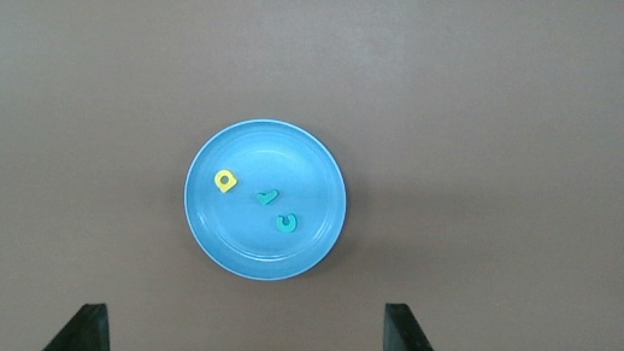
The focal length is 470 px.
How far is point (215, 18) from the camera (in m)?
0.58
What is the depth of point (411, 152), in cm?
56.6
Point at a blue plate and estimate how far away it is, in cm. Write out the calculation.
Pixel: (242, 224)
Opposite edges: (184, 199), (346, 199)
Apparent span = 346 − 184 = 162 px
Actual span ≈ 19.8 cm
Distance = focal length × actual span ÷ apparent span = 470 × 19.8 ÷ 162 = 57.4 cm
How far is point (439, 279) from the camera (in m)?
0.57
